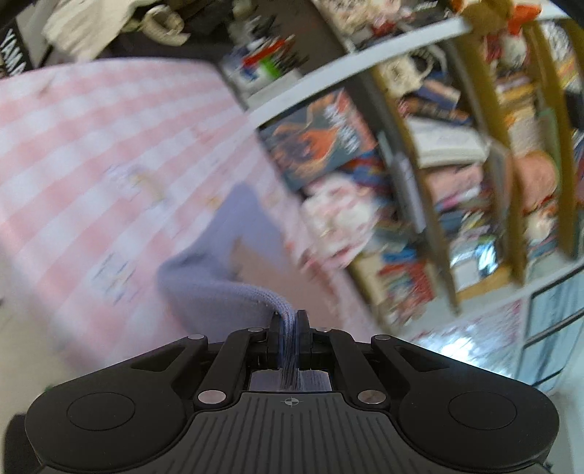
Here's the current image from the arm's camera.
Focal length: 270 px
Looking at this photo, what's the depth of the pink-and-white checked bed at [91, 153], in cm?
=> Its depth is about 19.4 cm.
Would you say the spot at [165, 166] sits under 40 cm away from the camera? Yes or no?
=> Yes
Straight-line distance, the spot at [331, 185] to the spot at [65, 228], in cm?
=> Looks like 57.4 cm.
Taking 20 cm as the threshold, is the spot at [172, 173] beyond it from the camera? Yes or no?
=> Yes
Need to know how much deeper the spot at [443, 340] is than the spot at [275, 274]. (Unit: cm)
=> The gap is 96.5 cm.
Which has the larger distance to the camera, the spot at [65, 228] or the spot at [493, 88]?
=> The farther one is the spot at [493, 88].
